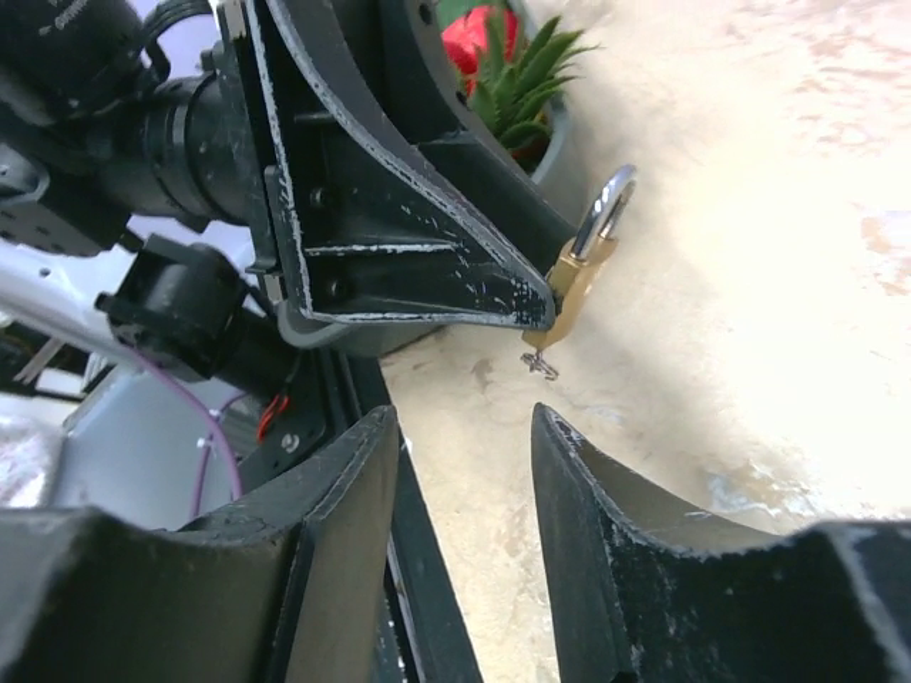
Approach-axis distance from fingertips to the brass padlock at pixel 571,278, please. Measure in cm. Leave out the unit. 3.6
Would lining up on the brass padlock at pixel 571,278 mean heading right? Yes.
